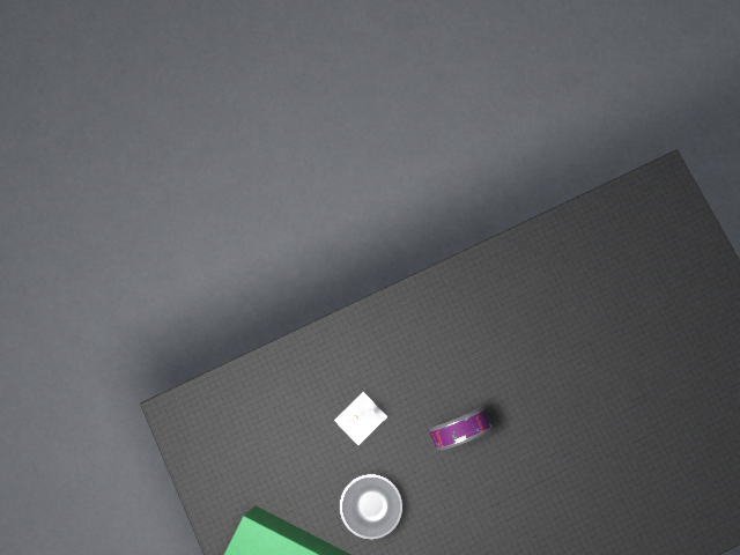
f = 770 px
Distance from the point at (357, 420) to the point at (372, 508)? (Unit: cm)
12.9 centimetres

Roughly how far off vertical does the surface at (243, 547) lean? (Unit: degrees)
90°

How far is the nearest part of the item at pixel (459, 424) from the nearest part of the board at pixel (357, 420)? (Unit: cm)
6.7 centimetres

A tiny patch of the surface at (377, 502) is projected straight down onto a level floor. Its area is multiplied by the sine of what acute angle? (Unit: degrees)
90°

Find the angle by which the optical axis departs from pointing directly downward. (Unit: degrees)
9°

